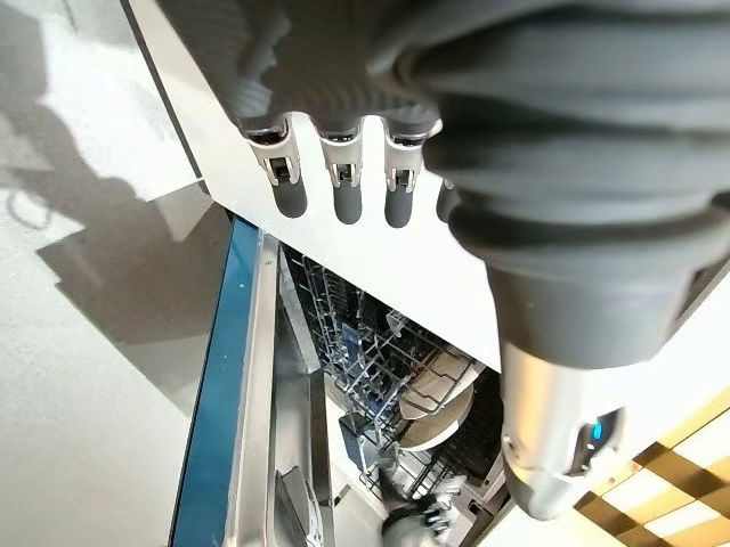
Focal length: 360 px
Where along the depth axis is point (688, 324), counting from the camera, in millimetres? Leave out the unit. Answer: 202
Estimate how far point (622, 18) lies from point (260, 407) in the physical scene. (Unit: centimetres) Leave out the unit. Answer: 42.0
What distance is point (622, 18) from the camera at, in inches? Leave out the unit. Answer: 1.5
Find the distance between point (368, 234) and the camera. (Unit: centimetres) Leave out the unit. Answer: 39.3
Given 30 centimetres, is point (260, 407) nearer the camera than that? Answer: no
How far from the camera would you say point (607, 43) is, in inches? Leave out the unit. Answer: 1.5
